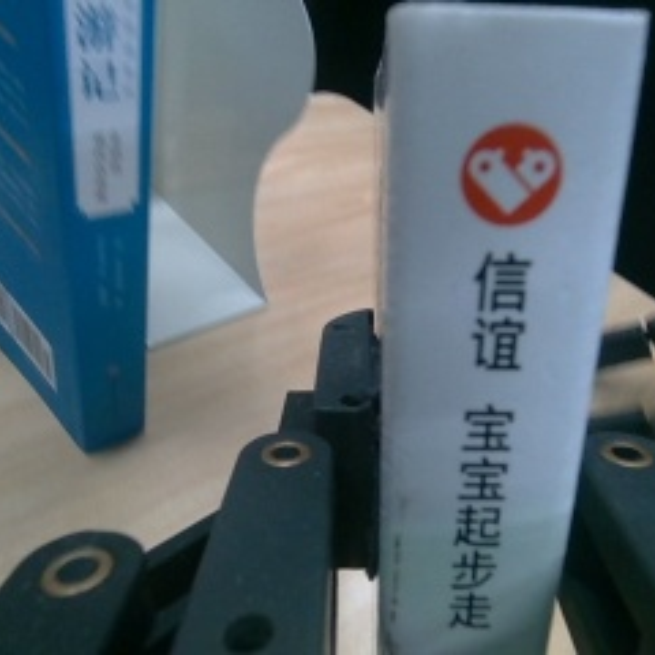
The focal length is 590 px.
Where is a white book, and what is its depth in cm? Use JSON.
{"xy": [511, 77], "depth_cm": 4.8}
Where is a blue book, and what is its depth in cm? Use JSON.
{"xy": [17, 77], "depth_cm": 16.6}
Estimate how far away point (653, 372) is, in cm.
40.7
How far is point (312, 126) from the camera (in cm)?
55.5
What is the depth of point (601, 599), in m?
0.067
